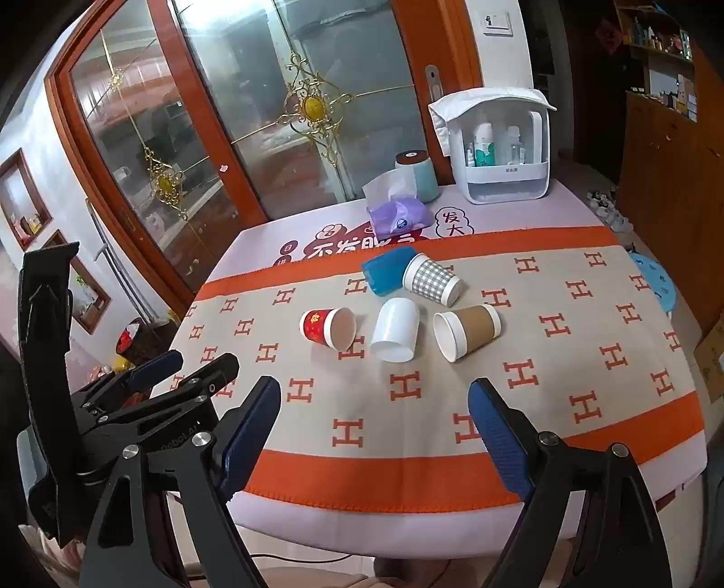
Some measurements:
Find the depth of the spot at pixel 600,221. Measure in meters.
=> 0.529 meters
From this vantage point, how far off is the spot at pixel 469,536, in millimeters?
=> 242 millimeters
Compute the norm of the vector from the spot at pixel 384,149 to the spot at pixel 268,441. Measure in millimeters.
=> 842 millimeters
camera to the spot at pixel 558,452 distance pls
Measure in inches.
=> 2.7 inches
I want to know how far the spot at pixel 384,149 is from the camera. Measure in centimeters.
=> 77.2 centimeters
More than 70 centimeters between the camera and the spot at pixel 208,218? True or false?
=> True
